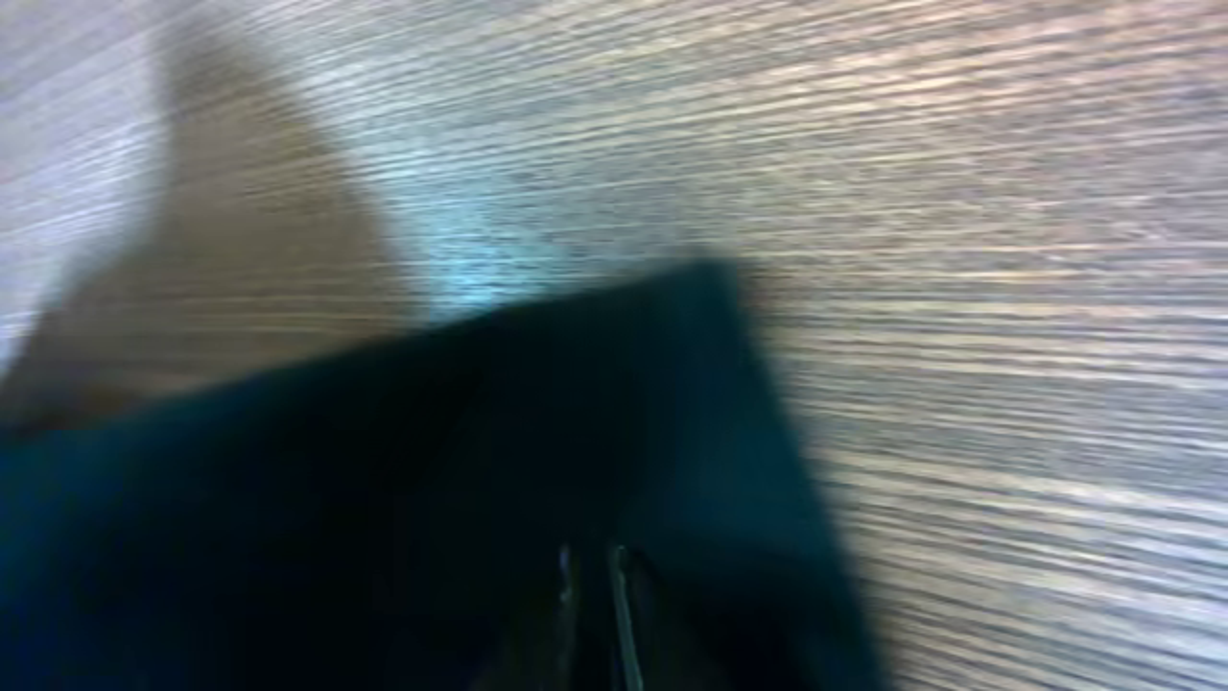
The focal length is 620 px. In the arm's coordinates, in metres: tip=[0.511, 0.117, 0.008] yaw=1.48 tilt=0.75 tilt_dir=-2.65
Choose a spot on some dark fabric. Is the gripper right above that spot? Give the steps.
Dark fabric: pixel (292, 534)
Going straight down, the gripper lands at: (655, 555)
Offset right in the image ≈ -0.099 m
Offset up in the image ≈ -0.003 m
Image right, in the arm's axes = (cos(yaw), sin(yaw)) = (cos(1.48), sin(1.48)) = (0.091, 0.996)
Image up, in the arm's axes = (-sin(yaw), cos(yaw)) = (-0.996, 0.091)
Move = offset right × image right + offset up × image up = -0.099 × (0.091, 0.996) + (-0.003) × (-0.996, 0.091) = (-0.006, -0.099) m
Target = tip + move = (0.511, 0.117) + (-0.006, -0.099) = (0.505, 0.018) m
Length of the move = √((-0.006)² + (-0.099)²) = 0.099 m
Lined up (within 0.02 m)? 0.099 ≥ 0.02, so no
